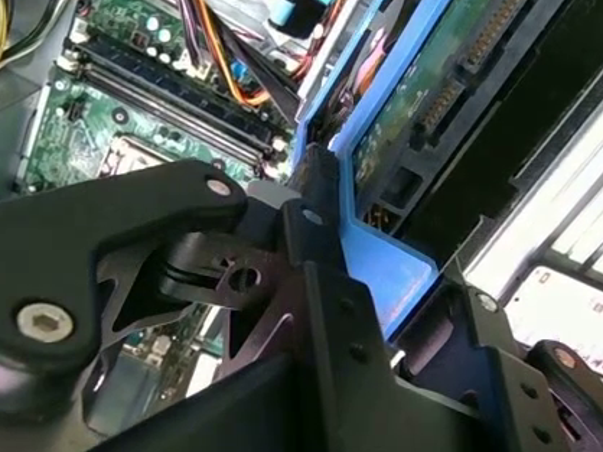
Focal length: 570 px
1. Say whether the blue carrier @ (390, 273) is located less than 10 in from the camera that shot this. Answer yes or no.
Yes
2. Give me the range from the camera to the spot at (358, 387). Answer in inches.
Approximately 3.0 in.
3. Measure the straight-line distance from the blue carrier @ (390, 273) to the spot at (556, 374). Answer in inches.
It's about 1.6 in.
